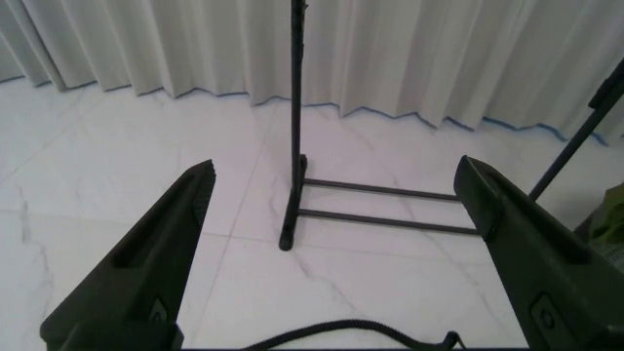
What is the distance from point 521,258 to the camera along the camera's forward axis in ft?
0.533

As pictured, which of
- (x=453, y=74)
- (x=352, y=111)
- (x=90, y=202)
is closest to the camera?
(x=90, y=202)

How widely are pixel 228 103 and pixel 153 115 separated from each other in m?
0.328

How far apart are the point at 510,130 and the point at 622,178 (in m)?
0.439

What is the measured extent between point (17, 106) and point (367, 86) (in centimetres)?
154.3

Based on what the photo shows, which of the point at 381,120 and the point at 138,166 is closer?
the point at 138,166

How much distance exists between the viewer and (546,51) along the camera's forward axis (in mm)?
1224

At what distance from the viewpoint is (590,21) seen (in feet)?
3.746

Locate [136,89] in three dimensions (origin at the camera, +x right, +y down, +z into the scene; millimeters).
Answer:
(-798, -406, 1446)

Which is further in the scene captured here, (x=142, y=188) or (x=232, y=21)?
(x=232, y=21)

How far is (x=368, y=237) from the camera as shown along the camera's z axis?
96.7cm

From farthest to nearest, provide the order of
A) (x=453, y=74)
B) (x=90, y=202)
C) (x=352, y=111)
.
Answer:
(x=352, y=111), (x=453, y=74), (x=90, y=202)

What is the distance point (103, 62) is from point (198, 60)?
435 mm

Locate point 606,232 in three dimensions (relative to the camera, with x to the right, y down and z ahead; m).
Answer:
(0.580, 0.108, 0.613)

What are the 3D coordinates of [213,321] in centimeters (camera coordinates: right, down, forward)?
(-23.4, 34.7, 75.8)

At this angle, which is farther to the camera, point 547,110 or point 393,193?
point 547,110

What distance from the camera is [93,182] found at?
107.5 centimetres

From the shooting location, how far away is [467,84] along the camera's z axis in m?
1.333

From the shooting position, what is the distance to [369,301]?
2.685 ft

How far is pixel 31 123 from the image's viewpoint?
129.2cm

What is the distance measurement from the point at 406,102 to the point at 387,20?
0.362m

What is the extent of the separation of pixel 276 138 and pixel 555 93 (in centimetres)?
120.7

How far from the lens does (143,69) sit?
1.417 m
